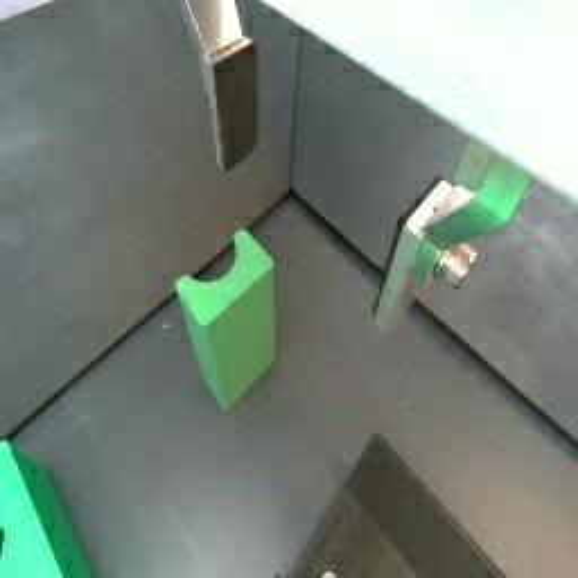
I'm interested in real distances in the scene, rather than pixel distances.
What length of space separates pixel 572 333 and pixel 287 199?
0.925ft

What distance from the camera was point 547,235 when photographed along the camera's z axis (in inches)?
11.19

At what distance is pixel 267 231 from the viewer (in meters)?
0.392

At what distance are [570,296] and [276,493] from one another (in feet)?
0.843

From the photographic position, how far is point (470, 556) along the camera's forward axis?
21.7 cm

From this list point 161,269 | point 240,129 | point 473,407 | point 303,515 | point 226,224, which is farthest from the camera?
point 226,224

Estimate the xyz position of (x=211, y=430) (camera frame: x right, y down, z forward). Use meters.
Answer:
(-0.058, 0.085, 0.289)

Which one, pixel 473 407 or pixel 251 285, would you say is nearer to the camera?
pixel 251 285

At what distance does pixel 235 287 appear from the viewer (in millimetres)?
230

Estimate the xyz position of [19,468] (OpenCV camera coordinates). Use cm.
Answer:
(-17.1, 8.7, 22.8)

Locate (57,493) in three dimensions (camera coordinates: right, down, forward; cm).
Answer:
(-17.1, 11.6, 26.7)

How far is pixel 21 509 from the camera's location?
0.216 metres

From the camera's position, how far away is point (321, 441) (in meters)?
0.285

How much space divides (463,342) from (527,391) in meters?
0.057

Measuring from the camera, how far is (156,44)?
32.8 centimetres

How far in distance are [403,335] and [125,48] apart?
0.320 meters

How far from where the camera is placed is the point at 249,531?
25.5 cm

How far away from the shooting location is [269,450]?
0.282m

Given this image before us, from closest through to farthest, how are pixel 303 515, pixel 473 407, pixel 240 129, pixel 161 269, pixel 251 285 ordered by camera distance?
pixel 240 129 < pixel 251 285 < pixel 303 515 < pixel 473 407 < pixel 161 269

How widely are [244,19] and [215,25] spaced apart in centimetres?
29.0

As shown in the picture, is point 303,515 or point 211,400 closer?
point 303,515

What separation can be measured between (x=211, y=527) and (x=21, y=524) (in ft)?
0.384

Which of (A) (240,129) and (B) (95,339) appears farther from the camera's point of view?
(B) (95,339)
